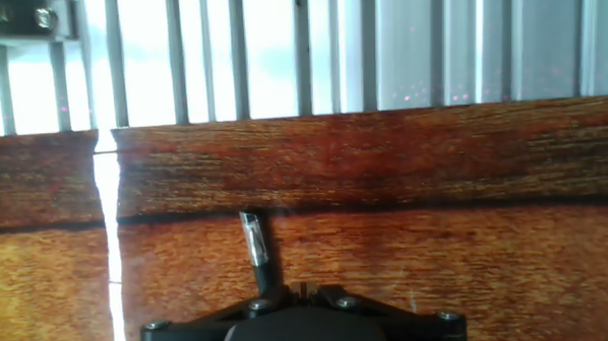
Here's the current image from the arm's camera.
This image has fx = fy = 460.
- In three-dimensional space, how far apart are the point at (86,265) and the point at (338,11)? (in centimetres) Tell me briefly.
- 23.6 centimeters or so.
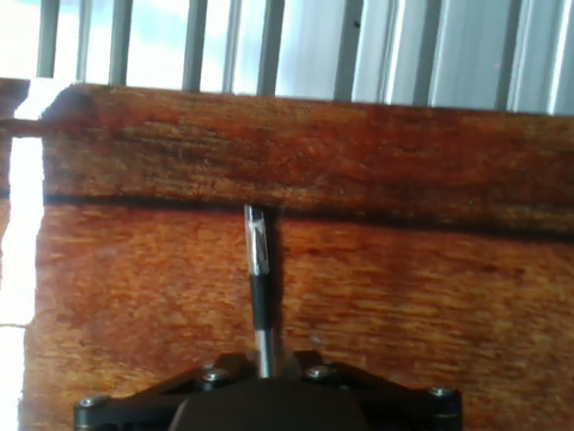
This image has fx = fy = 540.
- In three-dimensional space, how far apart are the point at (238,178) and the point at (529,290)? (in centimetres) Tell me briefly.
- 15.9 centimeters or so.
